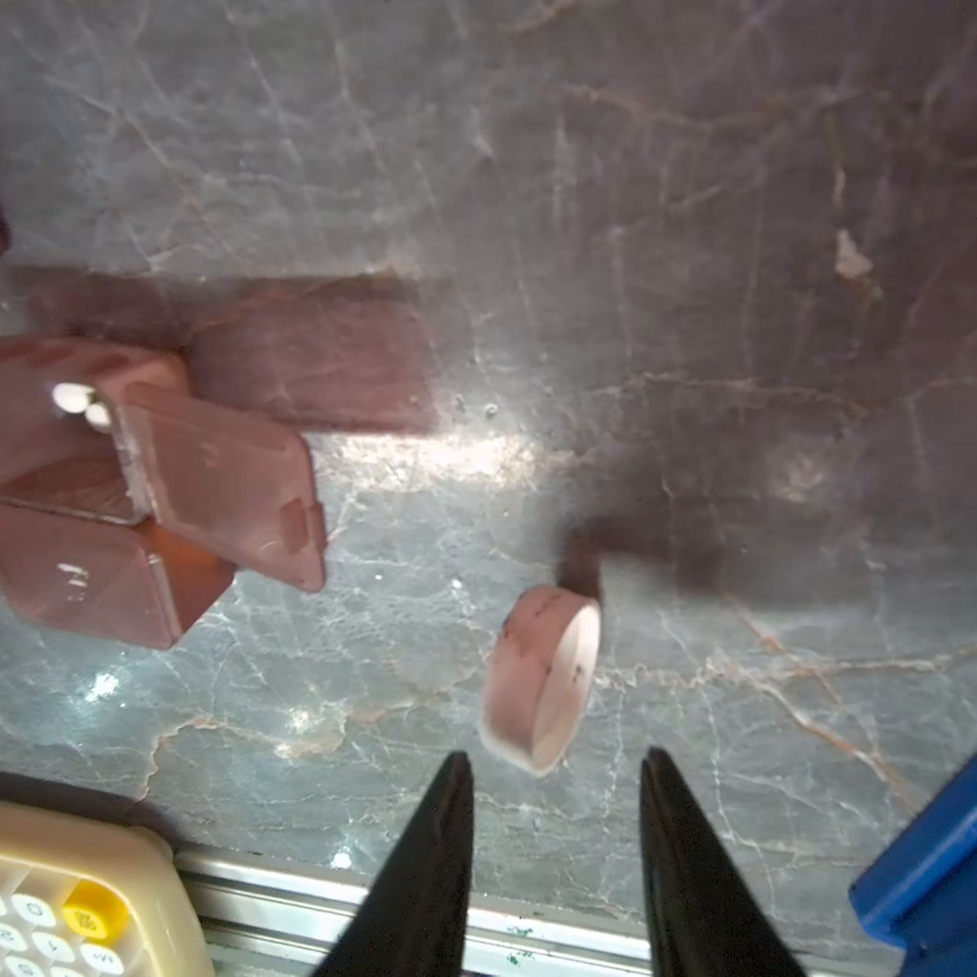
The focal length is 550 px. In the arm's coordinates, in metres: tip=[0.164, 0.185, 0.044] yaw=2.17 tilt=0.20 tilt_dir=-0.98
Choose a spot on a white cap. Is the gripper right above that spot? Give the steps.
White cap: at (543, 676)
Going straight down, the gripper lands at: (559, 713)
Gap right in the picture ≈ -0.003 m
Gap up in the picture ≈ 0.014 m
Picture right, in the arm's axes = (cos(yaw), sin(yaw)) = (cos(2.17), sin(2.17)) = (-0.564, 0.826)
Picture up, in the arm's axes = (-sin(yaw), cos(yaw)) = (-0.826, -0.564)
Move = gap right × picture right + gap up × picture up = -0.003 × (-0.564, 0.826) + 0.014 × (-0.826, -0.564) = (-0.010, -0.010) m
New position = tip + move = (0.164, 0.185) + (-0.010, -0.010) = (0.154, 0.175) m
Length of the move = √((-0.010)² + (-0.010)²) = 0.014 m
Lined up (within 0.02 m)? 0.014 < 0.02, so yes
